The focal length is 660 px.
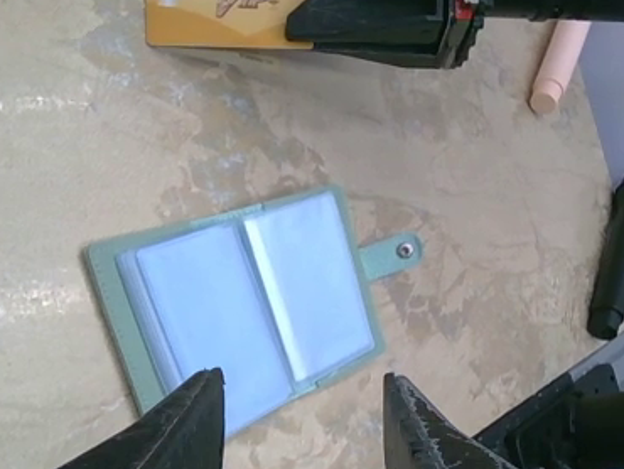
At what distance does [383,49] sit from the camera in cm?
35.3

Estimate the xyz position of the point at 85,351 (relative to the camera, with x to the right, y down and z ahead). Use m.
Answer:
(-0.095, 0.049, 0.277)

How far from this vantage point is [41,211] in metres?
0.280

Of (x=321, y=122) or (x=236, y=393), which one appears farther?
(x=321, y=122)

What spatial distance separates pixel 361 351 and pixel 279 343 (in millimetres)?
61

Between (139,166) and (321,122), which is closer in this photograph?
(139,166)

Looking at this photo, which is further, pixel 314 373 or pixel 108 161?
pixel 314 373

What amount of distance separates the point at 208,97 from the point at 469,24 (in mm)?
139

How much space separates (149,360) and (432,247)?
24.3 centimetres

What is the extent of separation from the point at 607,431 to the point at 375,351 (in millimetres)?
235

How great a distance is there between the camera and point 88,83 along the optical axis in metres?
0.310

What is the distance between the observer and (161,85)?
1.109ft

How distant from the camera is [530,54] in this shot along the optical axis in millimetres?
667

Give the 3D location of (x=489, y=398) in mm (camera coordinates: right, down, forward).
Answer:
(132, 122, 475)

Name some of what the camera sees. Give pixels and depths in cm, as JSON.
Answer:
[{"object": "black pen", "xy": [623, 255], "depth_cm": 65.4}]

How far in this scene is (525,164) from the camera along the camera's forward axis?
602mm

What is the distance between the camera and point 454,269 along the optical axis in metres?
0.482

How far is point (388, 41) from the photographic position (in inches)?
13.42
